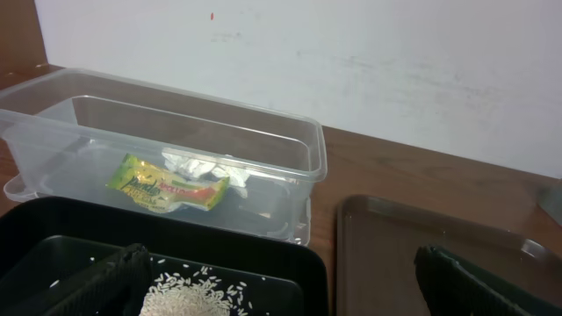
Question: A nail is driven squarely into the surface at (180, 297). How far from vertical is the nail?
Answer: 0 deg

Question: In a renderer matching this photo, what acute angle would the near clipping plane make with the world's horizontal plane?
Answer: 59 deg

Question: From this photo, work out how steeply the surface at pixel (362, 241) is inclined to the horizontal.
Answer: 1 deg

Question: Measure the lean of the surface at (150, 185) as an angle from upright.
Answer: 2 deg

